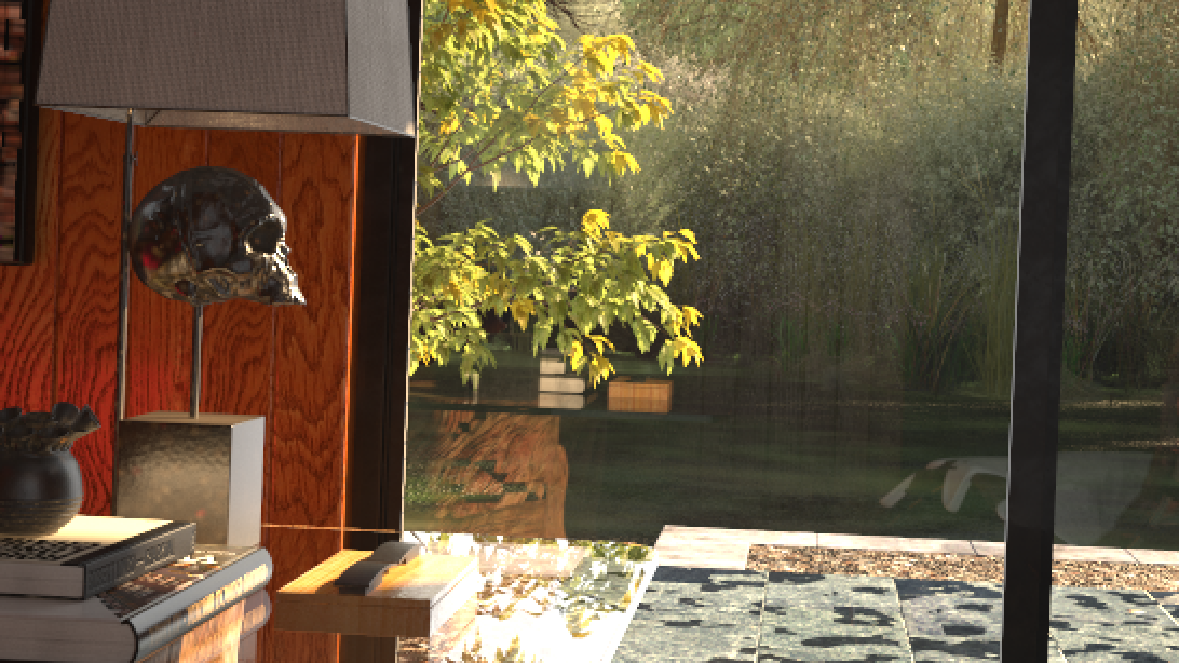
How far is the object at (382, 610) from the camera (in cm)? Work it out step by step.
Opposite edges: (277, 590), (470, 596)
True size ≈ 17.7 cm
Size in pixels = √((470 − 277)² + (596 − 590)²) = 193 px
Focal length ≈ 1910 px
Distance from the camera = focal length × true size / size in pixels = 1910 × 17.7 / 193 = 175.2 cm
